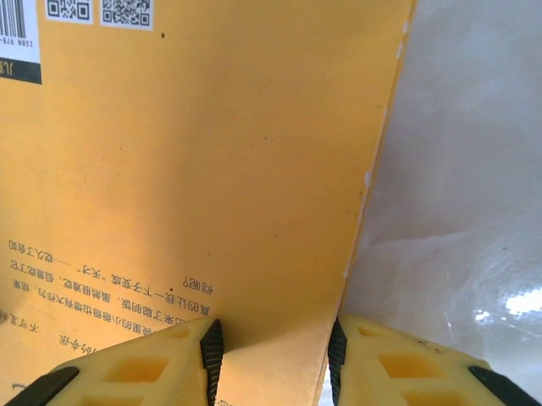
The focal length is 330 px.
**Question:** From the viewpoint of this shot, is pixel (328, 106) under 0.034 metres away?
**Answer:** No

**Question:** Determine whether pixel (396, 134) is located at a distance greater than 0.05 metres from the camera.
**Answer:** Yes

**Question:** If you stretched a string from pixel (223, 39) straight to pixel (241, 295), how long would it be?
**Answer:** 0.062 metres

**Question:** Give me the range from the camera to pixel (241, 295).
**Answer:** 0.087 metres

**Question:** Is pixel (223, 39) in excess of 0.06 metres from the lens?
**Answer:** Yes

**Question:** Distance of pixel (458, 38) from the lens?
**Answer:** 0.072 metres

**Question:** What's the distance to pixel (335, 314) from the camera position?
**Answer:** 0.081 metres

